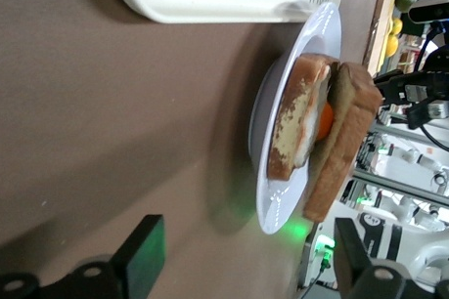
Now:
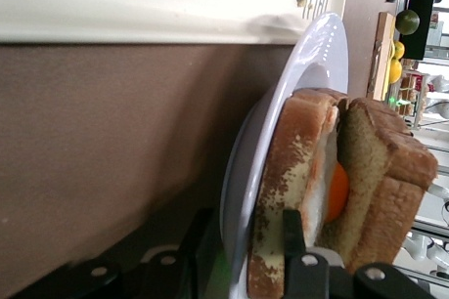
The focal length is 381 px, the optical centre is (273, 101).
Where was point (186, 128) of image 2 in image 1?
[237, 71]
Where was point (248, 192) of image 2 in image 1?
[273, 108]
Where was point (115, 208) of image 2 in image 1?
[205, 108]
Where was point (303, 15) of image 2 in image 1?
[310, 0]
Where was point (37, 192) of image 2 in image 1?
[183, 90]
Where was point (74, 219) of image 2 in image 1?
[192, 108]
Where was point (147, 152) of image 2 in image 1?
[220, 81]
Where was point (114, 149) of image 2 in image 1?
[208, 76]
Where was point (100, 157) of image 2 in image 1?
[203, 79]
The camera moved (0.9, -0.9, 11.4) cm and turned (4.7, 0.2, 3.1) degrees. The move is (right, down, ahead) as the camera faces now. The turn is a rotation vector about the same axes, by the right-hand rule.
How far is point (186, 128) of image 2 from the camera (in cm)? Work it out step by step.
Same point in image 1: (237, 71)
Lens distortion: small
With the camera's turn undone = (237, 71) rotated by (-4.7, -0.2, -3.1) degrees = (235, 104)
Disparity in x = 235 - 186 = 49 px
Pixels from centre = 235 - 273 = -38 px
Depth = (focal length * move right - pixels from centre * move ahead) / disparity = (381 * 0.9 - (-38) * 11.4) / 49 = (342.9 - (-433.2)) / 49 = 776.1 / 49 = 15.8 cm
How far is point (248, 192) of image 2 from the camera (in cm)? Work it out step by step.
Same point in image 1: (273, 108)
Lens distortion: small
With the camera's turn undone = (273, 108) rotated by (-4.7, -0.2, -3.1) degrees = (273, 139)
Disparity in y = 139 - 192 = -53 px
Pixels from centre = 139 - 101 = 38 px
Depth = (focal length * move down - pixels from centre * move ahead) / disparity = (381 * (-0.9) - 38 * 11.4) / (-53) = (-342.9 - 433.2) / (-53) = -776.1 / (-53) = 14.6 cm
